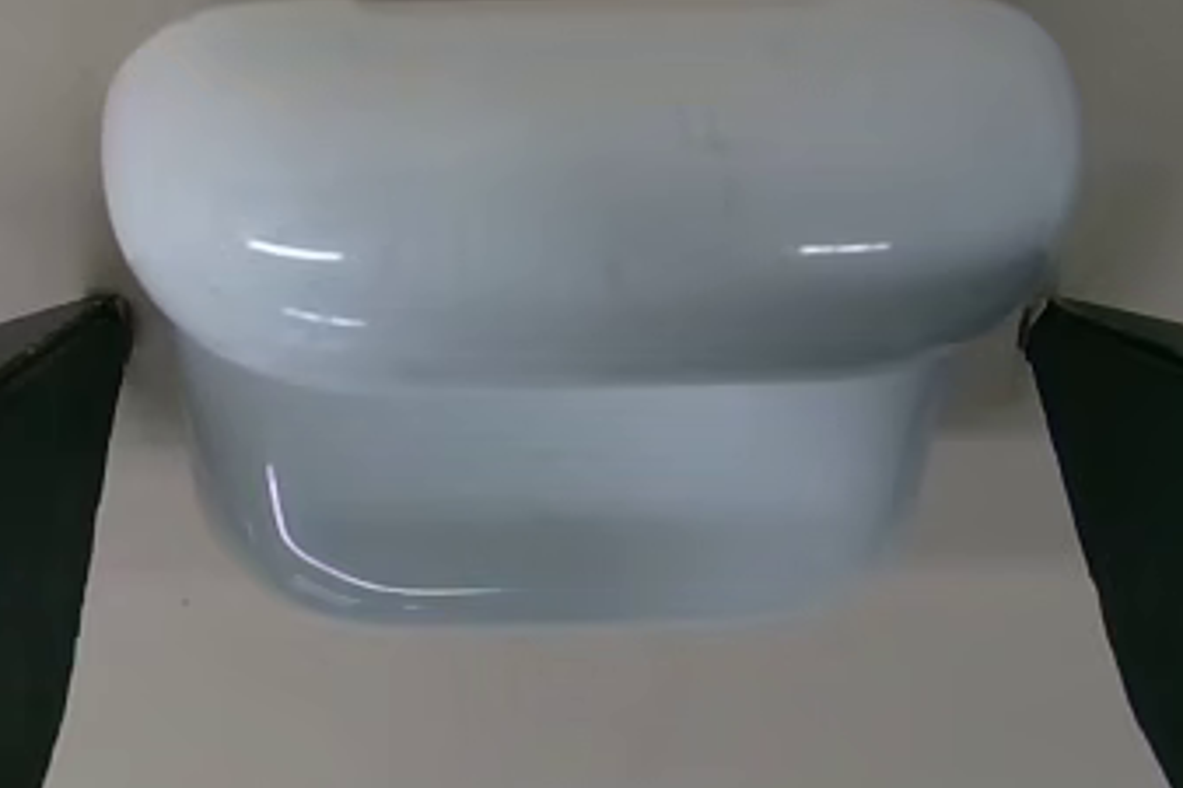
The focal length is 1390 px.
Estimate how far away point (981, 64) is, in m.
0.08
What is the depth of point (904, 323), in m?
0.08
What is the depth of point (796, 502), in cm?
9.3
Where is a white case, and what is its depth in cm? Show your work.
Pixel: (586, 292)
Opposite edges: (164, 313), (1032, 302)
Size in pixels = √((1032 − 164)² + (313 − 302)²) = 868 px
Actual size ≈ 5.0 cm
Distance = focal length × actual size ÷ size in pixels = 1390 × 5.0 ÷ 868 = 8.0 cm
